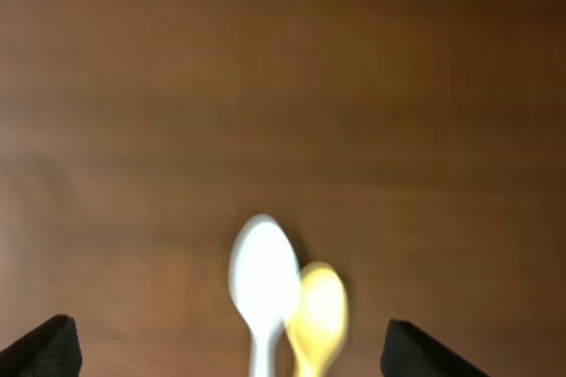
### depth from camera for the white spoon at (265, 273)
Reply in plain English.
The photo places the white spoon at (265, 273) at a depth of 25.8 cm.

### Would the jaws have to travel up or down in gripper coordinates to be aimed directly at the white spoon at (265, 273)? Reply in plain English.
In the gripper's own frame, the vertical direction toward the white spoon at (265, 273) is down.

